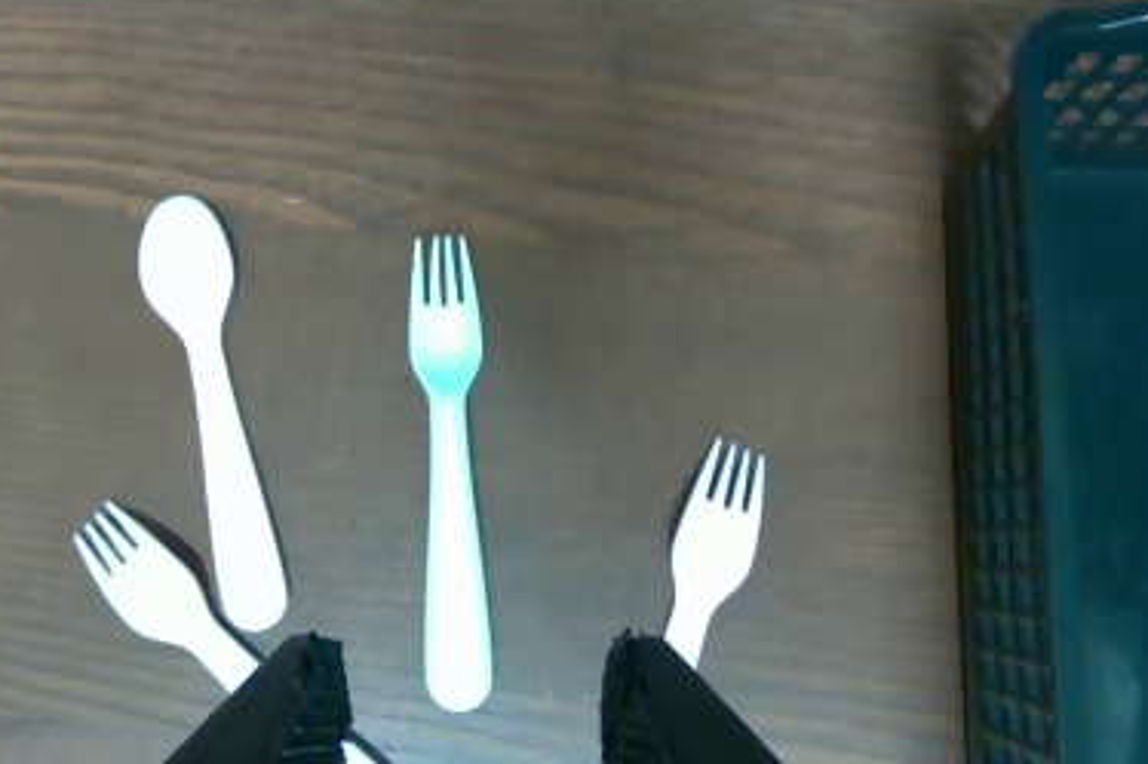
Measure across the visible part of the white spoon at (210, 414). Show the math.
Real size: about 15.9 cm
Edge pixels: (174, 197), (247, 629)
Size in pixels = sqrt((247 - 174)^2 + (629 - 197)^2) = 438 px
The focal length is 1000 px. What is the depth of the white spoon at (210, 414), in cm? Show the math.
Depth = focal length * real size / size in pixels = 1000 * 15.9 / 438 = 36.3 cm
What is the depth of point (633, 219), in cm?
36.5
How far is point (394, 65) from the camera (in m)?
0.383
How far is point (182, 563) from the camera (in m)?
0.346
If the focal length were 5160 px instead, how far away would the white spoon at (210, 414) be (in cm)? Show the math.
Depth = focal length * real size / size in pixels = 5160 * 15.9 / 438 = 187.3 cm
